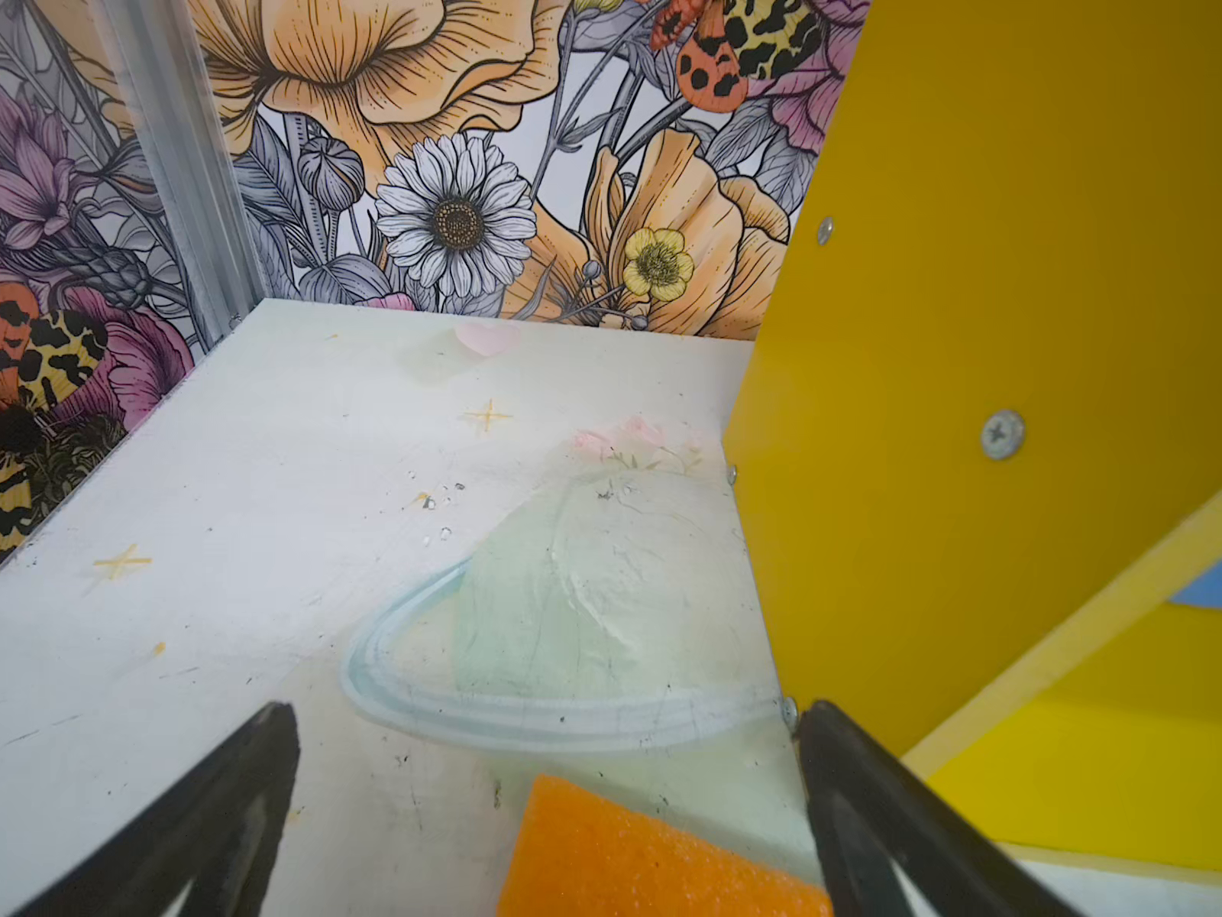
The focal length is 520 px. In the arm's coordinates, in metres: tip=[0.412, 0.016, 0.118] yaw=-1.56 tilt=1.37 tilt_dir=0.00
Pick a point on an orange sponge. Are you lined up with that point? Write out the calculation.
Orange sponge: pixel (596, 857)
Where the gripper would land, going straight down: (527, 883)
Error right in the picture ≈ 0.020 m
Error up in the picture ≈ 0.006 m
Picture right, in the arm's axes = (cos(yaw), sin(yaw)) = (cos(-1.56), sin(-1.56)) = (0.011, -1.000)
Picture up, in the arm's axes = (-sin(yaw), cos(yaw)) = (1.000, 0.011)
Move = error right * picture right + error up * picture up = 0.020 * (0.011, -1.000) + 0.006 * (1.000, 0.011) = (0.006, -0.020) m
New position = tip + move = (0.412, 0.016) + (0.006, -0.020) = (0.418, -0.004) m
Distance to move = sqrt(0.006^2 + (-0.020)^2) = 0.021 m
Lined up (within 0.02 m)? 0.021 >= 0.02, so no
